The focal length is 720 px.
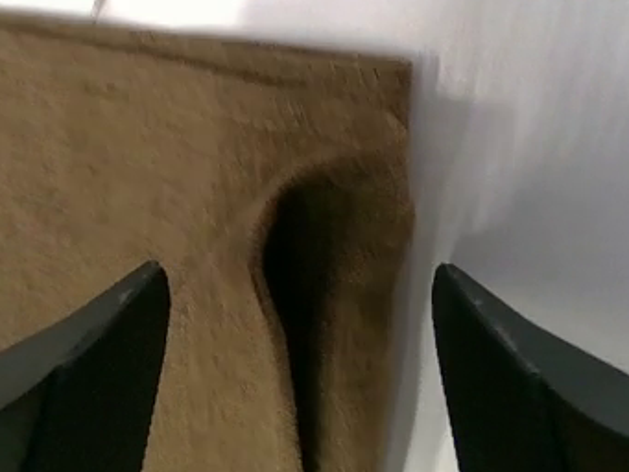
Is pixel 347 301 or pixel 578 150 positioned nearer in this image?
pixel 578 150

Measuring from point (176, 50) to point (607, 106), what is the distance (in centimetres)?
10.5

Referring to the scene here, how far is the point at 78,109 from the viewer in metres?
0.20

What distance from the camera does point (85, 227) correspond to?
0.21 meters

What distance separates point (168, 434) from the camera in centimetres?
21.2

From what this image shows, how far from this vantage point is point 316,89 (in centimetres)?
15.6

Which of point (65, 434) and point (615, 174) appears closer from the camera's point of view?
point (65, 434)

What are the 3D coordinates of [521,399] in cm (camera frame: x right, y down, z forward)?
(2.6, 2.0, 9.2)

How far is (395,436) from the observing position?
17.3cm

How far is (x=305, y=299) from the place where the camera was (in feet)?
0.55

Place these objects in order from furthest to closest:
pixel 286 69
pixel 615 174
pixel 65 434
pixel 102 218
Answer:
1. pixel 102 218
2. pixel 286 69
3. pixel 615 174
4. pixel 65 434

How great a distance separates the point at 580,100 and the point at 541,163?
0.046 ft

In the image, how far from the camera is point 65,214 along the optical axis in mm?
219

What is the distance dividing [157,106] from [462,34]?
0.08 metres

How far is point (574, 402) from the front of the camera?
0.08m

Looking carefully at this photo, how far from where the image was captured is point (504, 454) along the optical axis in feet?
0.33

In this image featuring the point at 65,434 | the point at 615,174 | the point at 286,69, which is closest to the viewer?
the point at 65,434

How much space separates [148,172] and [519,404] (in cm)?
12.6

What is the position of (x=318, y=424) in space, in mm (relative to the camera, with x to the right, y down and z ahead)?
(1, 46, 181)

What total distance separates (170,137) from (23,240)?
0.08 meters

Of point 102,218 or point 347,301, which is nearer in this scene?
point 347,301

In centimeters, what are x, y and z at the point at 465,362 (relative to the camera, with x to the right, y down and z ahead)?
(2.6, 2.1, 12.4)
